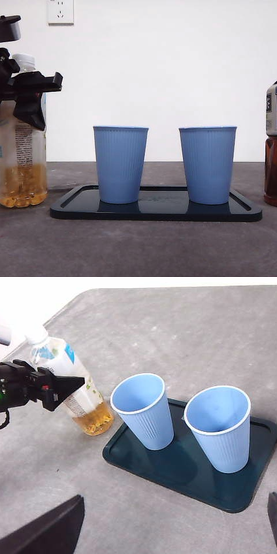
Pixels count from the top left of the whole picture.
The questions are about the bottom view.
> How far to go forward till I'm level with the cups near 143,411?
Options: 287 millimetres | 2301 millimetres | 1150 millimetres | 574 millimetres
287 millimetres
> to reach the cups near 143,411 do the jaws go right?
Options: Yes | No
No
